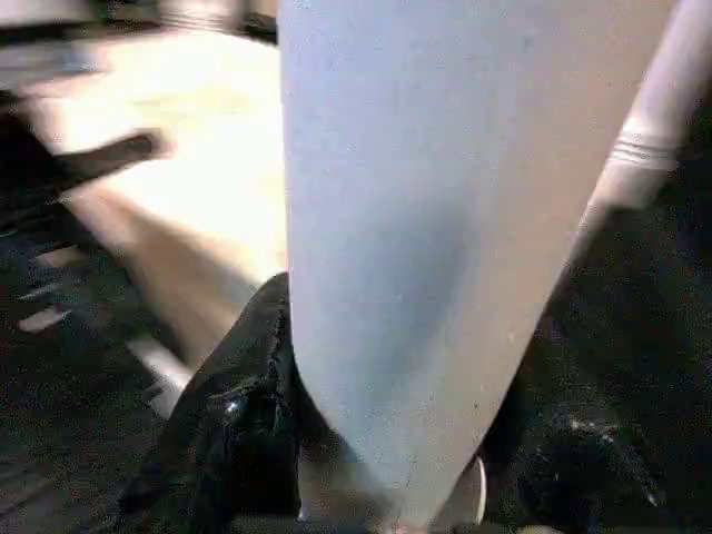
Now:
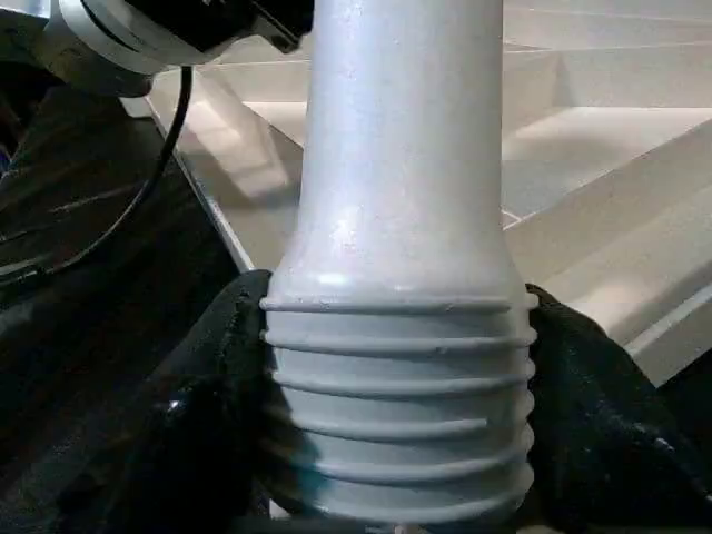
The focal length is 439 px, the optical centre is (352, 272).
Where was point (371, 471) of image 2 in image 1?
out of view
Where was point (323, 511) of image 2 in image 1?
out of view
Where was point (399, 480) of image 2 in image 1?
out of view
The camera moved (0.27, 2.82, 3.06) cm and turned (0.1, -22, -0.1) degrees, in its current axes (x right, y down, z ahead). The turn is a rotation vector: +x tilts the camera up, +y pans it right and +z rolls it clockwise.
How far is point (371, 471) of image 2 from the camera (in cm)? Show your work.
Same point in image 1: out of view, so can't triangulate
Depth ≈ 6.8 cm
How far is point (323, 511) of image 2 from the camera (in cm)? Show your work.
Same point in image 1: out of view, so can't triangulate
Depth ≈ 7.1 cm
